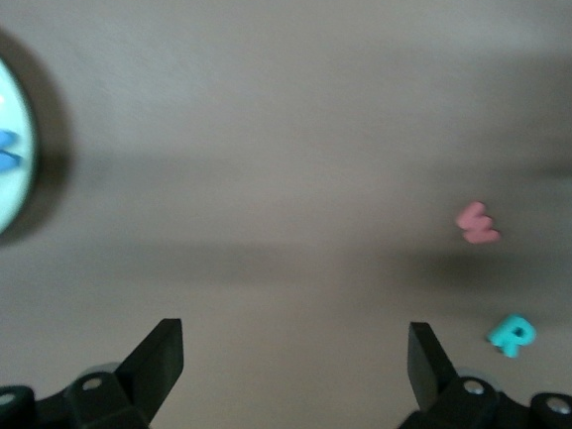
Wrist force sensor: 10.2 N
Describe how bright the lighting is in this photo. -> Fairly dim, with soft shadows
How far into the scene is the teal letter at (513, 333), counting from the camera? I need it in centimetres. Number only. -> 33.3
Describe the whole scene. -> A plain greyish surface is seen from above, with a pink letter-like piece and a teal letter-like piece on the right. A round, pale turquoise object with something blue on it is partly cut off at the left edge. Black gripper fingers reach in from the bottom.
I need the width of the teal letter at (513, 333). I need it in centimetres. Number only. -> 3.4
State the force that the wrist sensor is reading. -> 10.2 N
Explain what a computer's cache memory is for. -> Cache memory keeps frequently used data close to the processor so it can be accessed faster.
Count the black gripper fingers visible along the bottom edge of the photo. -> Two
